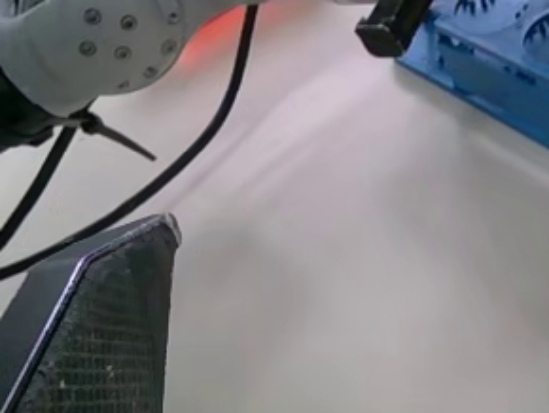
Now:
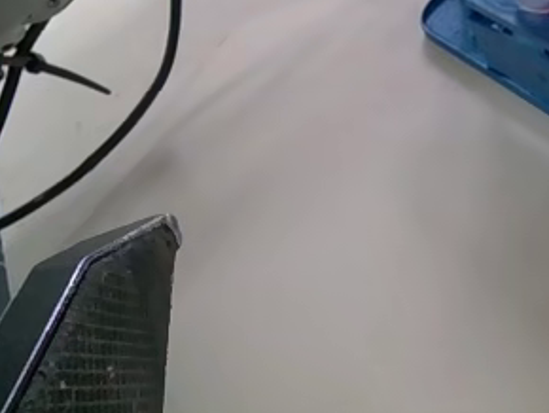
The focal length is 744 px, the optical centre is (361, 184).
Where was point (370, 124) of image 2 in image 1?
[342, 148]
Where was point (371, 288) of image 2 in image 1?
[358, 297]
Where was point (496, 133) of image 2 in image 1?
[462, 151]
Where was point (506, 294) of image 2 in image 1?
[484, 294]
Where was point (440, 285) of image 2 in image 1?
[422, 290]
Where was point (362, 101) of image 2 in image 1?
[333, 127]
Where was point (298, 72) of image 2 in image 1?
[268, 104]
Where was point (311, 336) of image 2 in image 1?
[303, 345]
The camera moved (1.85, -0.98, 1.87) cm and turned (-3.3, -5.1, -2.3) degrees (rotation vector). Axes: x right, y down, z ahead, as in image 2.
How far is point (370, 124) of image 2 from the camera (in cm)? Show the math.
Match in image 1: (342, 148)
Lens distortion: small
With the camera's turn undone = (342, 148) rotated by (3.3, 5.1, 2.3) degrees = (411, 105)
Parallax in x = 411 − 370 = 41 px
Pixels from centre = 411 − 361 = 50 px
Depth = (focal length × move right − pixels from centre × move ahead) ÷ parallax = (744 × 1.85 − 50 × 1.87) ÷ 41 = (1376.4 − 93.5) ÷ 41 = 1282.9 ÷ 41 = 31.3 cm
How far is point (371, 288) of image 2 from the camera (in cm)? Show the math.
Match in image 1: (358, 297)
Lens distortion: small
With the camera's turn undone = (358, 297) rotated by (3.3, 5.1, 2.3) degrees = (420, 255)
Parallax in x = 420 − 371 = 49 px
Pixels from centre = 420 − 361 = 59 px
Depth = (focal length × move right − pixels from centre × move ahead) ÷ parallax = (744 × 1.85 − 59 × 1.87) ÷ 49 = (1376.4 − 110.33) ÷ 49 = 1266.07 ÷ 49 = 25.8 cm
